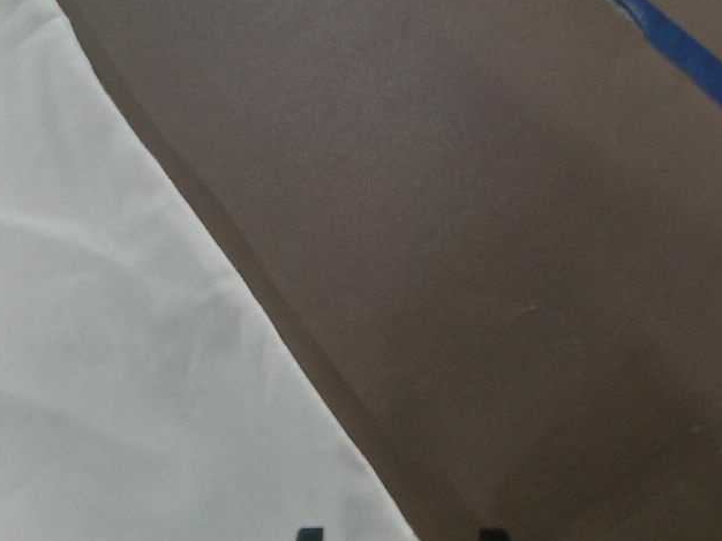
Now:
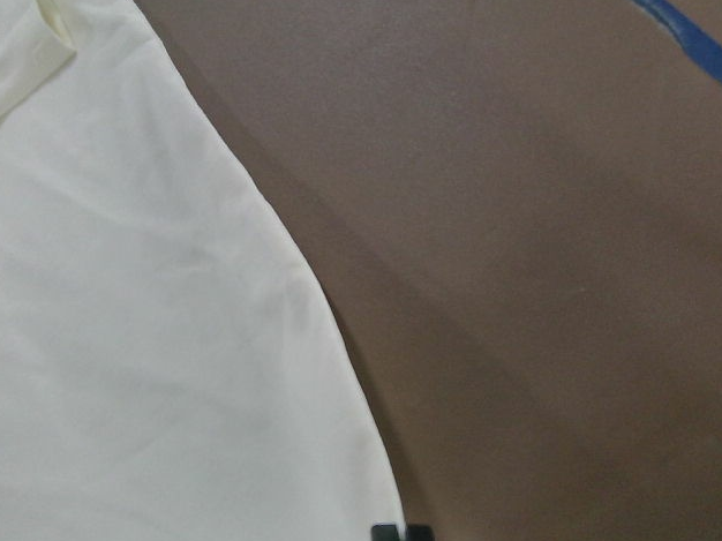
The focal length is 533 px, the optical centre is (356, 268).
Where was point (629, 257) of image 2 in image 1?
[585, 271]
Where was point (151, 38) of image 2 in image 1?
[57, 16]
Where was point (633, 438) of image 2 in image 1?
[590, 486]
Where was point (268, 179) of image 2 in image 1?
[179, 176]
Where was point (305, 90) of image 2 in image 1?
[225, 76]
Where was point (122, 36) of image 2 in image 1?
[25, 14]
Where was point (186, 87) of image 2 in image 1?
[92, 71]
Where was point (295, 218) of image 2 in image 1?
[208, 221]
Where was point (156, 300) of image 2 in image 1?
[43, 316]
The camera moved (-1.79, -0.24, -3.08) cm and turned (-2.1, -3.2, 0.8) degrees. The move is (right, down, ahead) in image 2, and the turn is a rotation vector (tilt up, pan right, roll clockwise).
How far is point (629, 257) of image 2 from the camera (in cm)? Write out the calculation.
In image 1: (585, 271)
Lens distortion: small
Without the rotation = (585, 271) rotated by (2.1, 3.2, -0.8) degrees = (621, 248)
Shift in y = 248 - 257 = -9 px, too small to triangulate
Depth ~ 18.9 cm
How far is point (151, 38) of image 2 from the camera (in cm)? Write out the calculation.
In image 1: (57, 16)
Lens distortion: small
Without the rotation = (57, 16) rotated by (2.1, 3.2, -0.8) degrees = (87, 4)
Shift in x = 87 - 151 = -64 px
Pixels from centre = 87 - 356 = -269 px
Depth = (focal length * move right - pixels from centre * move ahead) / shift = (533 * (-1.79) - (-269) * (-3.08)) / (-64) = (-954.07 - 828.52) / (-64) = -1782.59 / (-64) = 27.9 cm
